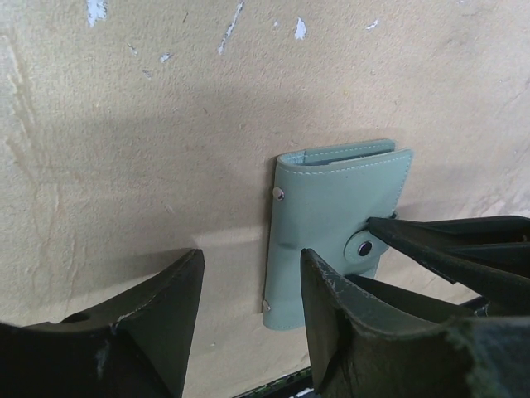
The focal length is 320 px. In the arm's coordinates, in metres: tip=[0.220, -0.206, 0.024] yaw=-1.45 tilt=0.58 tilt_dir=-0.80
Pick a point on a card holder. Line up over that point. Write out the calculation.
Card holder: pixel (328, 190)
Spot straight below the gripper: (238, 240)
Gap right in the image ≈ 0.037 m
Gap up in the image ≈ 0.028 m
Image right, in the arm's axes = (cos(yaw), sin(yaw)) = (cos(-1.45), sin(-1.45)) = (0.121, -0.993)
Image up, in the arm's axes = (-sin(yaw), cos(yaw)) = (0.993, 0.121)
Move = gap right × image right + gap up × image up = 0.037 × (0.121, -0.993) + 0.028 × (0.993, 0.121) = (0.032, -0.033) m
New position = tip + move = (0.220, -0.206) + (0.032, -0.033) = (0.252, -0.239) m
Distance to move = √(0.032² + (-0.033)²) = 0.046 m
Lined up before the move (within 0.02 m)? 0.046 ≥ 0.02, so no
